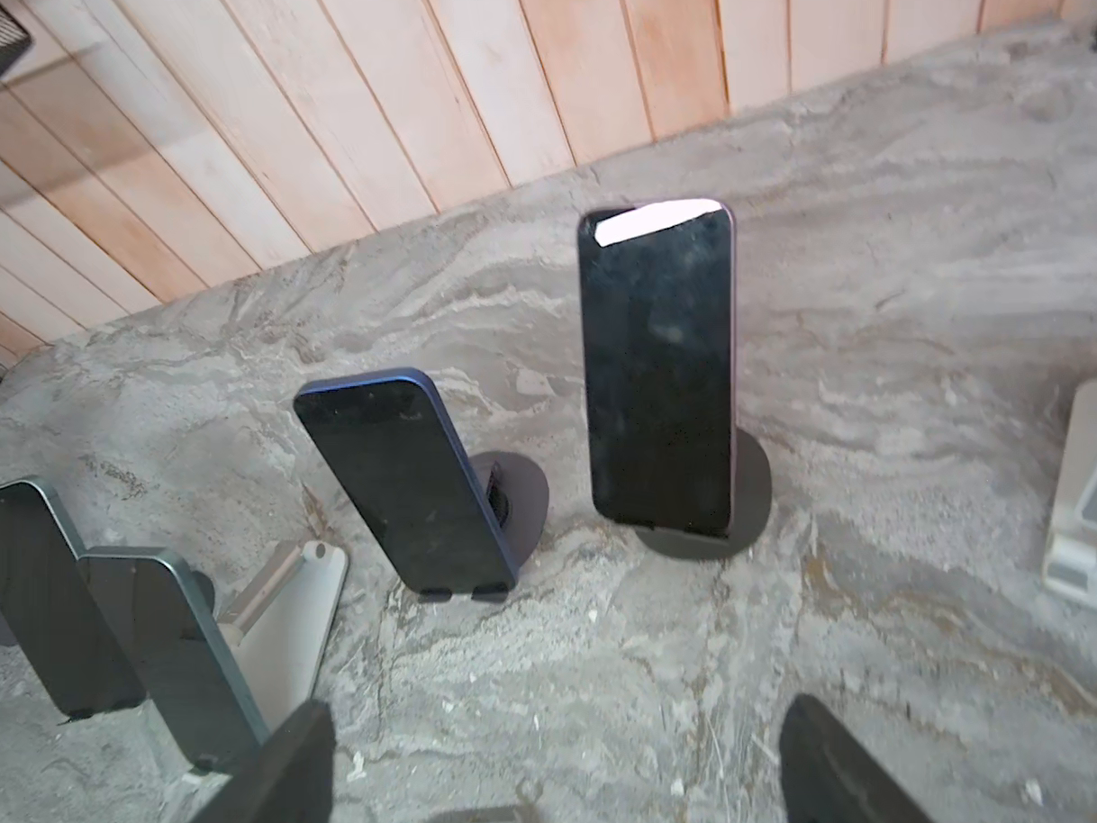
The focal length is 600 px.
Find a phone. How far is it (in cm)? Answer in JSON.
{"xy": [655, 252], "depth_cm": 26.2}
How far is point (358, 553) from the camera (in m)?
0.415
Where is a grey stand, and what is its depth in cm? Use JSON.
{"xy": [751, 503], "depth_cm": 33.8}
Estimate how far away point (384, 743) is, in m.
0.340
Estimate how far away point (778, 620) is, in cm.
30.4
